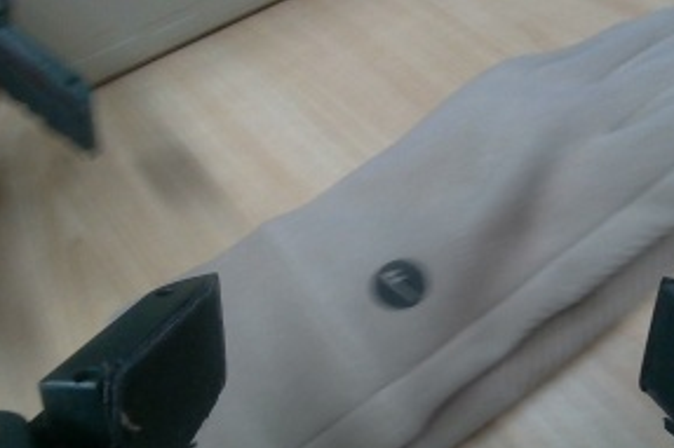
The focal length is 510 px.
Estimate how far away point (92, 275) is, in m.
0.189
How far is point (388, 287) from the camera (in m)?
0.140
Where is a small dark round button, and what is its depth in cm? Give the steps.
Pixel: (398, 280)
Edges: (374, 284), (423, 284)
Size in the image = 423 − 374 = 49 px
Actual size ≈ 1.3 cm
Distance = focal length × actual size ÷ size in the image = 510 × 1.3 ÷ 49 = 13.5 cm
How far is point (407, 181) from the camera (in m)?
0.160
